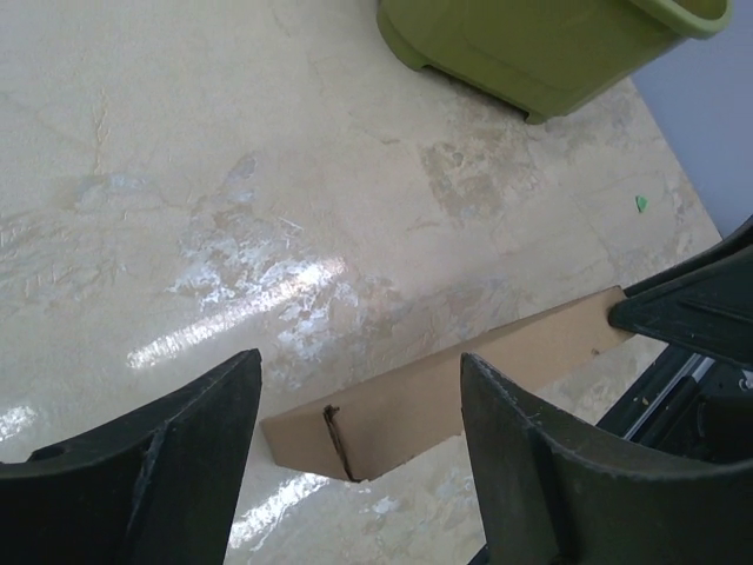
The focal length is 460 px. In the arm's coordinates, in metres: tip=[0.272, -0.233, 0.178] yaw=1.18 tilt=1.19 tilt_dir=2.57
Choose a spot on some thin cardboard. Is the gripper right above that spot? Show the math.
Thin cardboard: pixel (354, 434)
Going straight down, the gripper lands at: (262, 398)
Gap right in the image: about 0.012 m
Gap up in the image: about -0.022 m
Image right, in the arm's axes = (cos(yaw), sin(yaw)) = (cos(1.18), sin(1.18)) = (0.381, 0.925)
Image up, in the arm's axes = (-sin(yaw), cos(yaw)) = (-0.925, 0.381)
Move = gap right * image right + gap up * image up = 0.012 * (0.381, 0.925) + (-0.022) * (-0.925, 0.381) = (0.025, 0.003) m
Goal = tip + move = (0.272, -0.233) + (0.025, 0.003) = (0.297, -0.230) m
Distance to move = sqrt(0.025^2 + 0.003^2) = 0.025 m
Lined up (within 0.02 m)? 0.025 >= 0.02, so no
